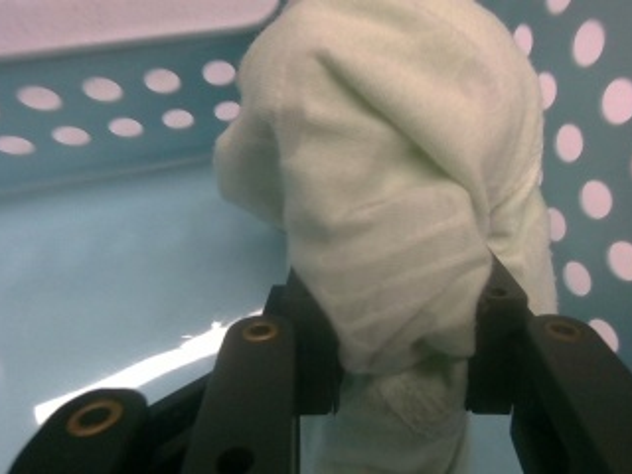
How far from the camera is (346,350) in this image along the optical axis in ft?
0.246

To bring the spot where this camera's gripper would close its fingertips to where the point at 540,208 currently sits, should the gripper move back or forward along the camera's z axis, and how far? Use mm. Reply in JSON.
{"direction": "back", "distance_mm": 25}

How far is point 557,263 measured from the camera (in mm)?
90

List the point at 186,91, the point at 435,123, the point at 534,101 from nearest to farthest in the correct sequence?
1. the point at 435,123
2. the point at 534,101
3. the point at 186,91

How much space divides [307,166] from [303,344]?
31 millimetres

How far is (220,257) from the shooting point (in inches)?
5.42

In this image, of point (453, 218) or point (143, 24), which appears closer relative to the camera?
point (453, 218)

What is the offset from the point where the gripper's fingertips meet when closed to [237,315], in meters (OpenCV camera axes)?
(-0.041, 0.016, 0.020)

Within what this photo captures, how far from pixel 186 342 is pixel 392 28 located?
0.102 metres

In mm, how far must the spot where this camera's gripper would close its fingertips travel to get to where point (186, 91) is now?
72

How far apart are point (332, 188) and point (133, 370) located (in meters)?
0.091

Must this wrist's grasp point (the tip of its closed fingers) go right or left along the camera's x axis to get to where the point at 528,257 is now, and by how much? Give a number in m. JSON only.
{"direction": "right", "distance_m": 0.027}

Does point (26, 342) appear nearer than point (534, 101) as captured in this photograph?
No

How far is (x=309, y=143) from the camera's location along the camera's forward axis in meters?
0.069

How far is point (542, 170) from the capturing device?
94 millimetres

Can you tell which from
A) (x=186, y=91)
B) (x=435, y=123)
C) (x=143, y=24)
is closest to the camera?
(x=435, y=123)

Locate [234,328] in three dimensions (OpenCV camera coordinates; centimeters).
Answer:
(-1.4, 1.6, 7.5)

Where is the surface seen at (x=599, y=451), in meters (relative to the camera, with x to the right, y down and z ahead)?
(0.031, 0.024, 0.045)

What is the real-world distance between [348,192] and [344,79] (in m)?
0.018

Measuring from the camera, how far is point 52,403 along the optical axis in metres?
0.122

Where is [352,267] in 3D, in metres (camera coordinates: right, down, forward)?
(0.006, 0.005, 0.072)

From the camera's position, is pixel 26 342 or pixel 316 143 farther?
pixel 26 342

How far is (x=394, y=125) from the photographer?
6.9 centimetres

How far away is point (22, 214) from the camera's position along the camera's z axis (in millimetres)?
138

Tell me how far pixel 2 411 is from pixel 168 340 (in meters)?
0.045

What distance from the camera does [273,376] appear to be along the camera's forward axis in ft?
0.203

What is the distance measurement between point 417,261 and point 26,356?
0.381 feet
